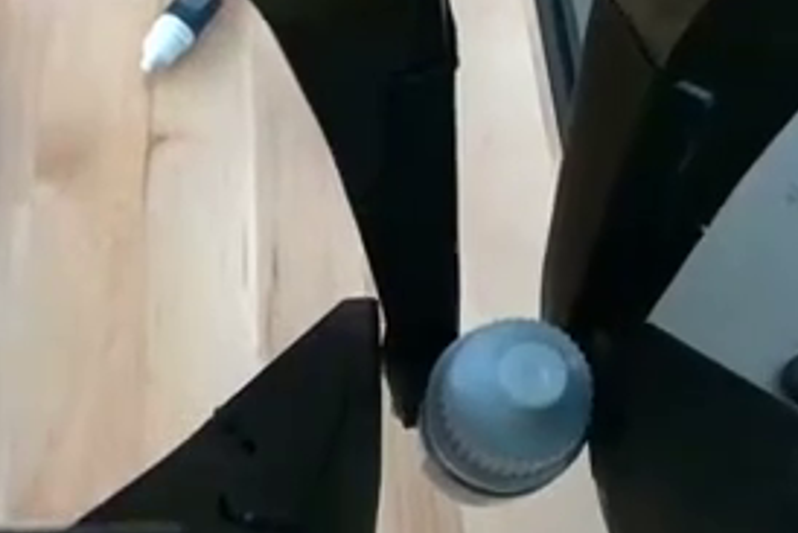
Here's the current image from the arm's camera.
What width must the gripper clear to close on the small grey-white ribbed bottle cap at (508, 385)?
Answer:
About 1.6 centimeters across.
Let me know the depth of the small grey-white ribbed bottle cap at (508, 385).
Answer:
Maybe 8.8 centimeters.
